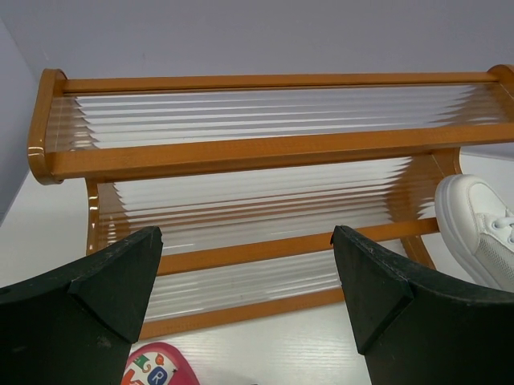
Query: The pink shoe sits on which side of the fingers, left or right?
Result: Left
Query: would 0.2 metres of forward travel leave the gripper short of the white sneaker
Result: No
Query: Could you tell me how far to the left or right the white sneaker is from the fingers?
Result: Right 0.240 metres
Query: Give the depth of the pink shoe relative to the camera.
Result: 0.391 metres
